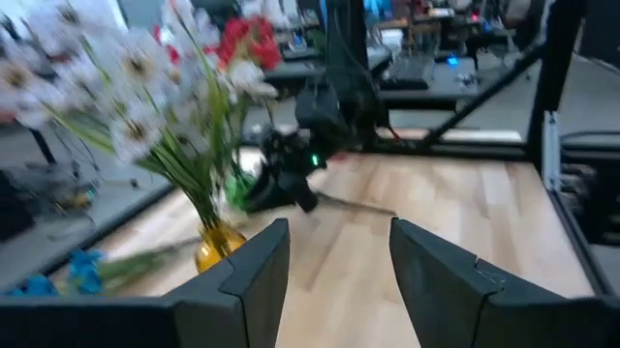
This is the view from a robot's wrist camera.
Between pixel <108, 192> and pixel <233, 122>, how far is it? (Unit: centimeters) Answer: 312.2 cm.
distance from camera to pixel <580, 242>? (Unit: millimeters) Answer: 421 mm.
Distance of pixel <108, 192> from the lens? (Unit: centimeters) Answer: 282.4 cm.
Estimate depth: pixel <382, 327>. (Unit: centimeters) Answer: 35.0 cm.
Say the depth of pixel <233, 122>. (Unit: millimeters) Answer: 272 mm.
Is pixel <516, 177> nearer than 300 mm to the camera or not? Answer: No.
